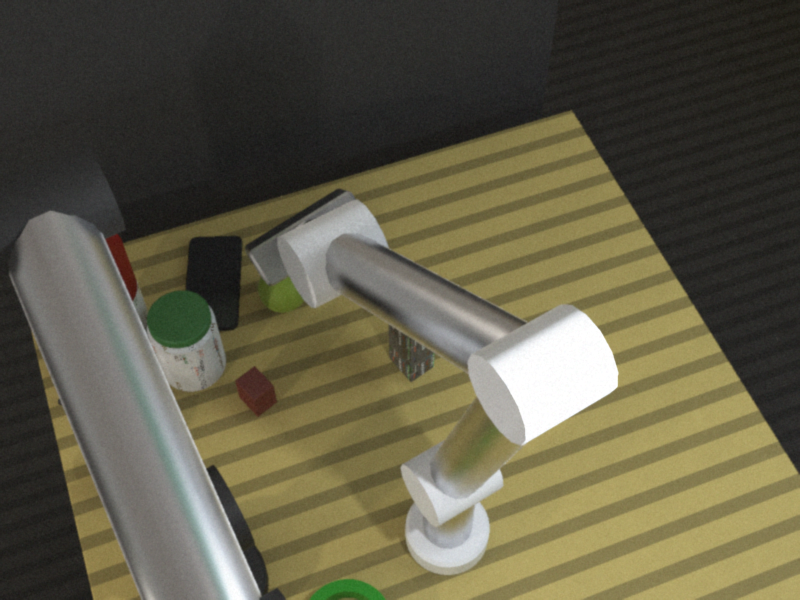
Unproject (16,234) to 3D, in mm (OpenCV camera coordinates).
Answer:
(-275, -47, 788)

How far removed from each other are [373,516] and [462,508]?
216 millimetres

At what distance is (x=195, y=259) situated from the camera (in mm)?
1562

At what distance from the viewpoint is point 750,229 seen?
238.9cm

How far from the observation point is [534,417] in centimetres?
79.0

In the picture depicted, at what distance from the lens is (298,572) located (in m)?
1.32

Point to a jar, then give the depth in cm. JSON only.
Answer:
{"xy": [186, 340], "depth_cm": 135.4}

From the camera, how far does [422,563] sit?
4.303ft

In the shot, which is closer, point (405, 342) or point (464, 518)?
point (464, 518)

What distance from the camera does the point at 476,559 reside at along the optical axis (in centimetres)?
130.8

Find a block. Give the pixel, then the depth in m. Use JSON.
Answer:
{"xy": [256, 391], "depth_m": 1.401}

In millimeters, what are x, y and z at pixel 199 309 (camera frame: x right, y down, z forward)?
(-251, 12, 1378)

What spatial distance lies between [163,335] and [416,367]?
32.7 centimetres

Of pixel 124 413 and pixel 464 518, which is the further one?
pixel 464 518

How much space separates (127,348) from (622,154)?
6.254 feet

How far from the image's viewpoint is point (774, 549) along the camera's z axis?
1335 millimetres

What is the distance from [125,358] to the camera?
30.12 inches

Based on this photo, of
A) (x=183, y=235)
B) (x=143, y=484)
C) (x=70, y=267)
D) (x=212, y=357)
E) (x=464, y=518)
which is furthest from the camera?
(x=183, y=235)

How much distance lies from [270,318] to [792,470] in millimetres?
713
